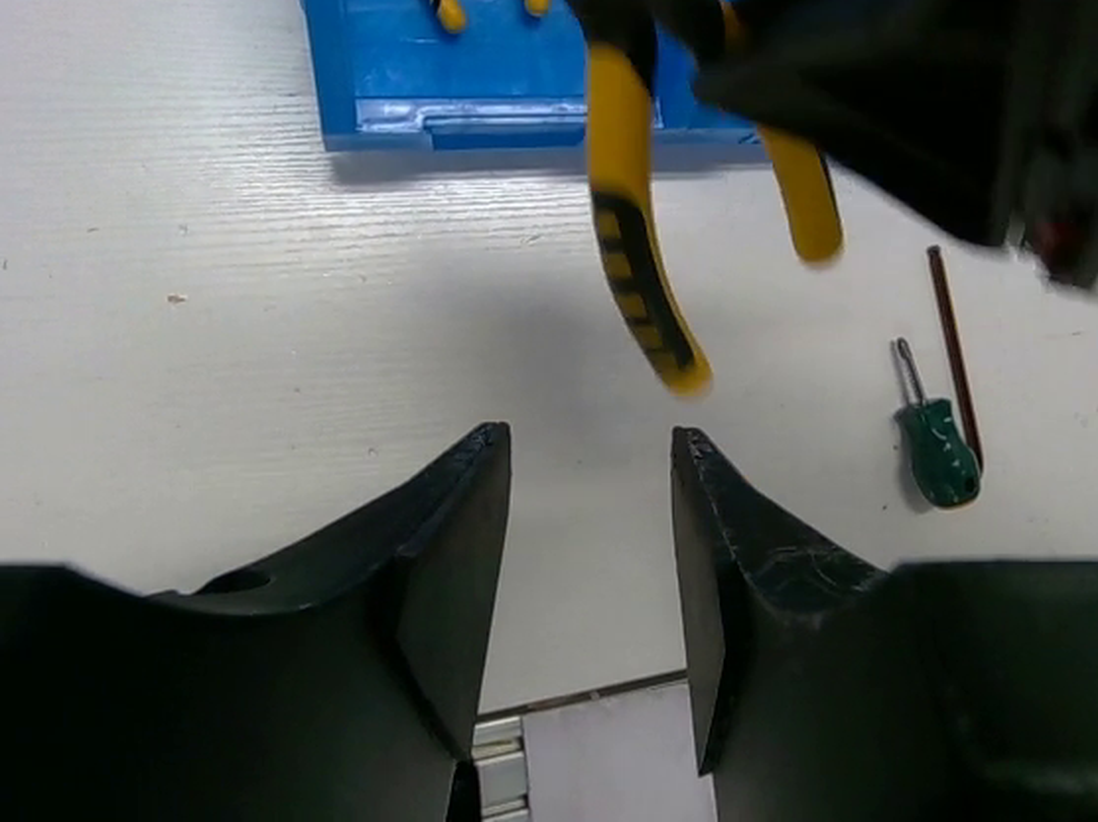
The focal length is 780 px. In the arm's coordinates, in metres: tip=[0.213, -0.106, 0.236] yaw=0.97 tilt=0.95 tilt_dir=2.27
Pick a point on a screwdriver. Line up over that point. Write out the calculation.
Screwdriver: pixel (943, 462)
Where the gripper would land: (440, 398)
Gap right in the picture ≈ 0.264 m
Gap up in the picture ≈ -0.036 m
Picture right, in the arm's axes = (cos(yaw), sin(yaw)) = (cos(0.97), sin(0.97)) = (0.565, 0.825)
Picture up, in the arm's axes = (-sin(yaw), cos(yaw)) = (-0.825, 0.565)
Move = gap right × picture right + gap up × picture up = 0.264 × (0.565, 0.825) + (-0.036) × (-0.825, 0.565) = (0.179, 0.197) m
New position = tip + move = (0.213, -0.106) + (0.179, 0.197) = (0.392, 0.091) m
Distance to move = √(0.179² + 0.197²) = 0.266 m
Lined up to begin with (within 0.02 m)? 0.266 ≥ 0.02, so no
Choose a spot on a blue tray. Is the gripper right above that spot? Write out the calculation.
Blue tray: pixel (401, 83)
Where the gripper would land: (440, 398)
Gap right in the picture ≈ -0.020 m
Gap up in the picture ≈ 0.144 m
Picture right, in the arm's axes = (cos(yaw), sin(yaw)) = (cos(0.97), sin(0.97)) = (0.565, 0.825)
Picture up, in the arm's axes = (-sin(yaw), cos(yaw)) = (-0.825, 0.565)
Move = gap right × picture right + gap up × picture up = -0.020 × (0.565, 0.825) + 0.144 × (-0.825, 0.565) = (-0.130, 0.065) m
New position = tip + move = (0.213, -0.106) + (-0.130, 0.065) = (0.083, -0.041) m
Distance to move = √((-0.130)² + 0.065²) = 0.145 m
Lined up (within 0.02 m)? 0.145 ≥ 0.02, so no
